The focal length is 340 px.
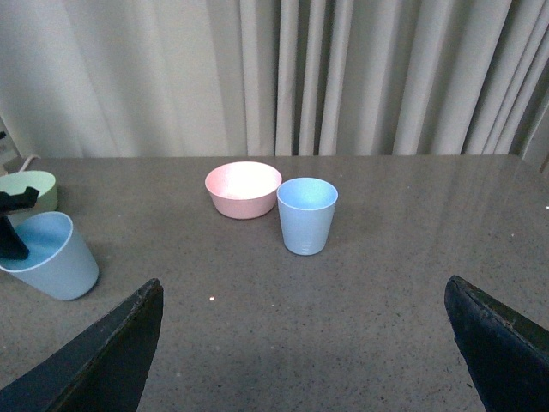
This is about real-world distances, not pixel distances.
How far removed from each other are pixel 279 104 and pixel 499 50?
0.400 meters

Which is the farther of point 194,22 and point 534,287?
point 194,22

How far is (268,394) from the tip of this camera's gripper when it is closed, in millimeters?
248

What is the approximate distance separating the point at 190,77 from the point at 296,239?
39.6 cm

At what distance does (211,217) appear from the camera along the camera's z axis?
54.0cm

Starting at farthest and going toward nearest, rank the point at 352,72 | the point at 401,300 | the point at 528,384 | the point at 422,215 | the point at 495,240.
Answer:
1. the point at 352,72
2. the point at 422,215
3. the point at 495,240
4. the point at 401,300
5. the point at 528,384

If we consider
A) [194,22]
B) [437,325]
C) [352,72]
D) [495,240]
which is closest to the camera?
[437,325]

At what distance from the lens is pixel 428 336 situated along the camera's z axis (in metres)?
0.352

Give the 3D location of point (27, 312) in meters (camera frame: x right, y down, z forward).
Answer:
(-0.282, 0.116, 0.385)

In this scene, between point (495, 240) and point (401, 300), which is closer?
point (401, 300)

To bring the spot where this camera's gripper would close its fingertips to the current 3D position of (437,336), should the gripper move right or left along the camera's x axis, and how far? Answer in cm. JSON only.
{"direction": "right", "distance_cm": 16.0}

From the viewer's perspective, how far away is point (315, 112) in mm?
676

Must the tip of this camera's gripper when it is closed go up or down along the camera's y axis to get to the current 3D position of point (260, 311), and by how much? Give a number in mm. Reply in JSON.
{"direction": "down", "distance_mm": 90}

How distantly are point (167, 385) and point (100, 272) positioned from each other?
0.645ft

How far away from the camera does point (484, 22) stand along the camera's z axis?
563 mm

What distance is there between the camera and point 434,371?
0.320 m

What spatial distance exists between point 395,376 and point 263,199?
0.291 meters

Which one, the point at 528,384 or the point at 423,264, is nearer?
the point at 528,384

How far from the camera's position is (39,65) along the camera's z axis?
0.631 meters

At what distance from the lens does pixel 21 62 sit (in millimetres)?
630

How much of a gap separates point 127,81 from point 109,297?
43.6 cm

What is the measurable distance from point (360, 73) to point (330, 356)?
0.523 meters

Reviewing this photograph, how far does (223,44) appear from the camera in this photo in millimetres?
607

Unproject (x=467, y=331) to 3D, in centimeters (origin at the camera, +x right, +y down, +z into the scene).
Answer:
(5.1, 3.2, 9.0)

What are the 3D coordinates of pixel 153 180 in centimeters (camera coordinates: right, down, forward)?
(-23.0, -5.6, 64.6)

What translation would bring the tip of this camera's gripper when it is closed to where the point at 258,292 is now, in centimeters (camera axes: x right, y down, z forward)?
(-2.7, 7.5, 30.6)

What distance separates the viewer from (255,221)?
53.0 centimetres
